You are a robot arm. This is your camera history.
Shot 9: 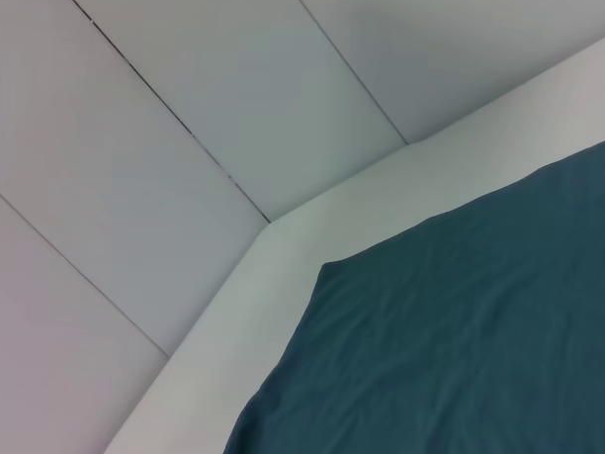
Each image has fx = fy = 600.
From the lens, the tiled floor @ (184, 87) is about 116.0 cm away.
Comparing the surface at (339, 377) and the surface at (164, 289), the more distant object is the surface at (164, 289).
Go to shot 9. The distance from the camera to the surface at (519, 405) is 40.2 cm.
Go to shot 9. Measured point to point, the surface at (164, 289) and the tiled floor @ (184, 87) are 38.8 cm apart.
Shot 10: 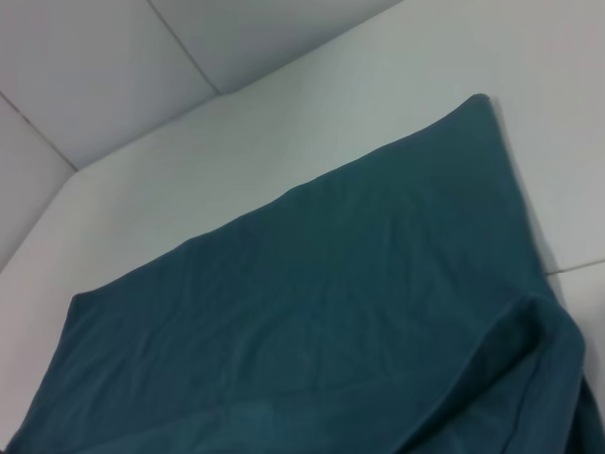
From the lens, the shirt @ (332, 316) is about 45.3 cm away.
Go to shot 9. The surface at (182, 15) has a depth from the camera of 105.0 cm.
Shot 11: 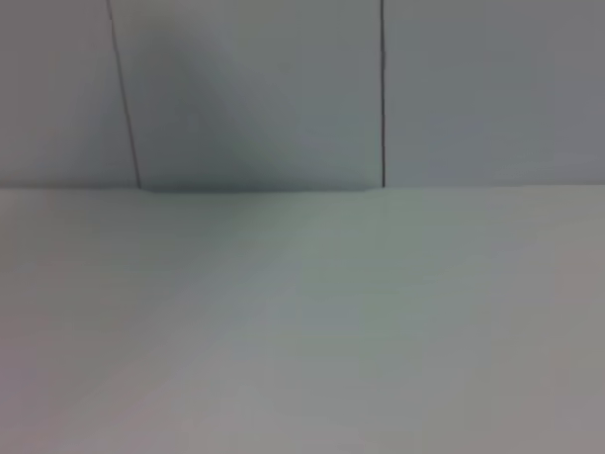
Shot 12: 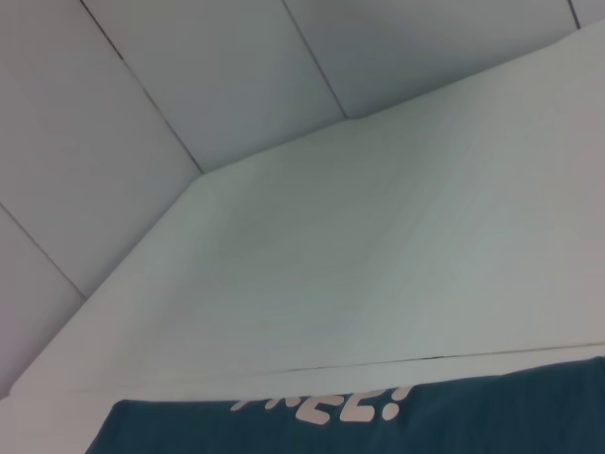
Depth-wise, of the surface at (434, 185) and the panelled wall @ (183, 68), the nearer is the surface at (434, 185).
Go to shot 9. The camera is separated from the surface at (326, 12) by 93.7 cm.
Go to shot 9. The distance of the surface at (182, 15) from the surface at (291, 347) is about 64.2 cm.
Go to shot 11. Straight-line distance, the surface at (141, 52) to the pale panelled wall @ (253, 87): 17.1 cm.
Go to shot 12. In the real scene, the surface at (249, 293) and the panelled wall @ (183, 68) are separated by 57.8 cm, point to point.
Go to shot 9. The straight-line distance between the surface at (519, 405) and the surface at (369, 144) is 71.1 cm.
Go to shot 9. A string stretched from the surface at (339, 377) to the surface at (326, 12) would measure 59.4 cm.
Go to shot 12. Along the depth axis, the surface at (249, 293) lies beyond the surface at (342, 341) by 17.8 cm.
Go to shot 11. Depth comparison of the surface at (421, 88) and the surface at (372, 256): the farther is the surface at (421, 88).
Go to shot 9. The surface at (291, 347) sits 71.4 cm from the camera.
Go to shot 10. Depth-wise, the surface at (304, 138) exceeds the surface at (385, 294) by 27.4 cm.
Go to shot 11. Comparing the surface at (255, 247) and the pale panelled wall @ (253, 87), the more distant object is the pale panelled wall @ (253, 87).
